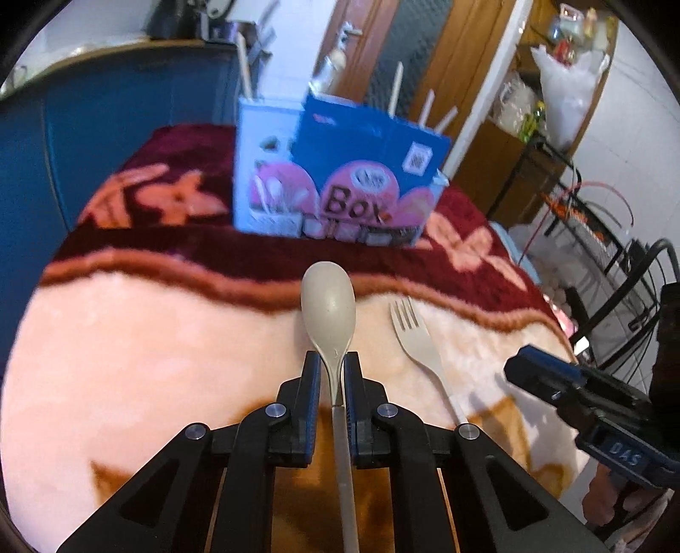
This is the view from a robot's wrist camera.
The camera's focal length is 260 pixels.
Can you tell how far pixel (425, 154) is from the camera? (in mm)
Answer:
178 mm.
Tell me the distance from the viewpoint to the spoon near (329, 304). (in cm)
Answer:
12.6 cm.
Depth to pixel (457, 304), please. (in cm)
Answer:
21.8 cm.
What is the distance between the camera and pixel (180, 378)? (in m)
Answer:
0.120 m.
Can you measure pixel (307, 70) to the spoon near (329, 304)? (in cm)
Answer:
148.6 cm.
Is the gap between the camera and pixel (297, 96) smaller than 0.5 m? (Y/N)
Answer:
N.
